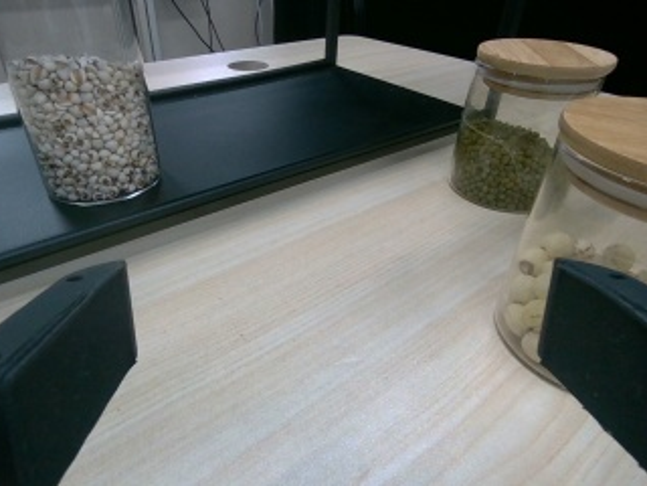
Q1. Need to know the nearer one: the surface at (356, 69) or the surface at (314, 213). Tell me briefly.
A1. Pretty sure it's the surface at (314, 213).

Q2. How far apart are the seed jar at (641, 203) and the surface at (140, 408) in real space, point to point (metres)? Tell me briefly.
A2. Around 0.163 m.

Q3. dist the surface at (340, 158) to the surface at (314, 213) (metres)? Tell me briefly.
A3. About 0.055 m apart.

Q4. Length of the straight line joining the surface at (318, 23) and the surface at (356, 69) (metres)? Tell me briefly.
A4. Around 0.880 m, point to point.

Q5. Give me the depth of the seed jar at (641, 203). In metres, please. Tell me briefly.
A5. Roughly 0.121 m from the viewpoint.

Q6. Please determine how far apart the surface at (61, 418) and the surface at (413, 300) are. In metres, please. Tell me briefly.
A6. I get 0.152 m.

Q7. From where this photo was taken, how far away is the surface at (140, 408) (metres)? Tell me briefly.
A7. Roughly 0.144 m from the viewpoint.

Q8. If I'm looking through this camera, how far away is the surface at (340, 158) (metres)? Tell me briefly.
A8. Its depth is about 0.289 m.

